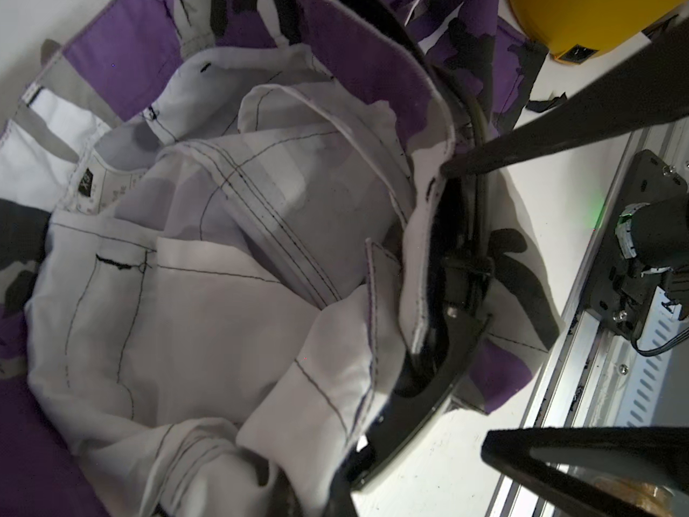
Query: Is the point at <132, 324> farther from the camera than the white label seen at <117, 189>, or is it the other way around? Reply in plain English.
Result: The white label seen at <117, 189> sits farther back.
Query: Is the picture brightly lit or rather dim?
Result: Rather dim, with soft shadows
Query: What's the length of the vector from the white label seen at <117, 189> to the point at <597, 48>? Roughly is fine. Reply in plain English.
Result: Approximately 19in.
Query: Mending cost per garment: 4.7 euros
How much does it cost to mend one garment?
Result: Mending one garment costs 4.7 euros.
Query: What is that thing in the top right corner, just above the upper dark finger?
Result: A rounded yellow object
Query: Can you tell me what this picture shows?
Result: A camouflage-patterned garment with a pale inside lies bunched open on a white surface, with dark gripper fingers reaching in from the right and some metal machinery beside it.
